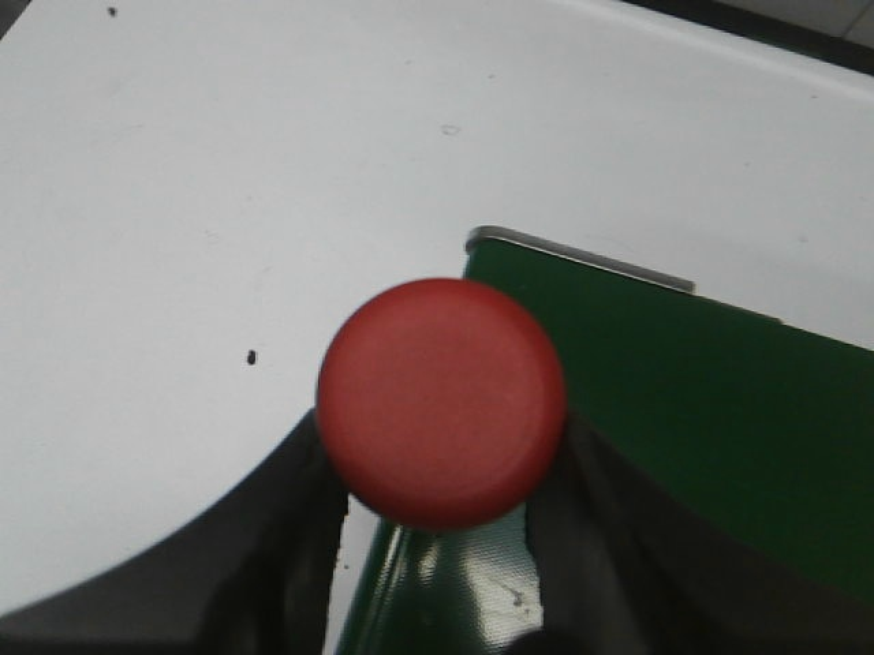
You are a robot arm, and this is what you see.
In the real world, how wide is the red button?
Looks like 0.039 m.
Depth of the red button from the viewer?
It's about 0.102 m away.
